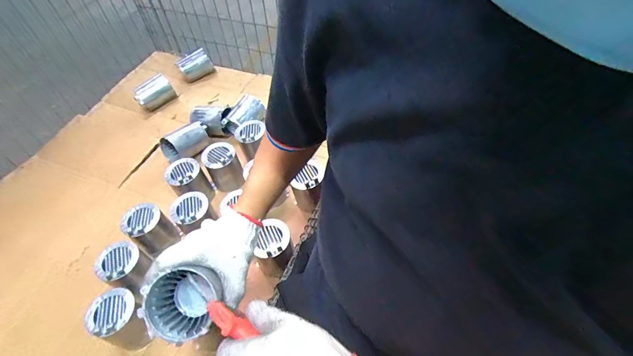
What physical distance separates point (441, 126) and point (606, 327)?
0.547 feet

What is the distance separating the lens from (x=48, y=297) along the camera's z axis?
0.741m

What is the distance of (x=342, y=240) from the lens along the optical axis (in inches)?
12.60

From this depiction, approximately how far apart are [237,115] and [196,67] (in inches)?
17.39

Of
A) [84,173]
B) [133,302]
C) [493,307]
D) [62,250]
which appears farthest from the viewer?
[84,173]

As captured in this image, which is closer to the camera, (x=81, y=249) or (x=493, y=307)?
(x=493, y=307)

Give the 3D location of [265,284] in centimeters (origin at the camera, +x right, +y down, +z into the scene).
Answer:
(-11.7, 24.2, 73.6)

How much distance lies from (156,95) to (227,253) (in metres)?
0.928

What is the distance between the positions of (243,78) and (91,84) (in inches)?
22.86

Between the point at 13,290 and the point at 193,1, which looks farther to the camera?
the point at 193,1

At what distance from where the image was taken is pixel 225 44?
4.095ft

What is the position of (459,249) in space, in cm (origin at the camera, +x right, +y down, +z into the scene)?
(10.5, 5.3, 23.7)

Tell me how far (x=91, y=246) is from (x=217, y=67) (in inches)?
32.18

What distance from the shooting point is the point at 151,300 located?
0.433 meters

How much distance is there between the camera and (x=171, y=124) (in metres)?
1.148

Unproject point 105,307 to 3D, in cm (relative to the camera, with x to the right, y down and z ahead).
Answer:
(-39.7, 24.5, 60.9)

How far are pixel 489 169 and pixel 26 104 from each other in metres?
1.451

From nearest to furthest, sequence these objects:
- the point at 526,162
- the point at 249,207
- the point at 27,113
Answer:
the point at 526,162, the point at 249,207, the point at 27,113

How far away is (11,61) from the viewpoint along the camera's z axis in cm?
103.2

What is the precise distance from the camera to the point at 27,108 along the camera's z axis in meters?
1.120

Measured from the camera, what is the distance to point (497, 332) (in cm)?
24.6

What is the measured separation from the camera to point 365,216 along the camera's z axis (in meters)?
0.284

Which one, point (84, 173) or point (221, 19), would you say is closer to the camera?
point (84, 173)
